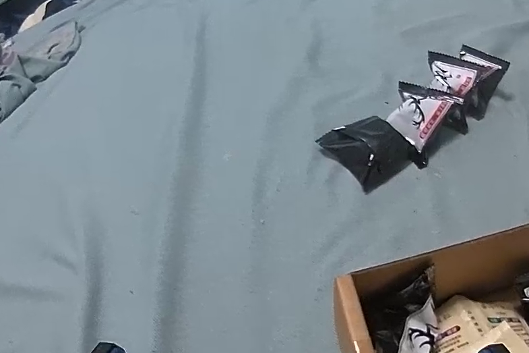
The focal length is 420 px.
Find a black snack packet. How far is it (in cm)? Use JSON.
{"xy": [368, 147], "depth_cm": 30.2}
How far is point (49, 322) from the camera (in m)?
0.268
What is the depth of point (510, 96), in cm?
34.5
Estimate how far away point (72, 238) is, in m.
0.316
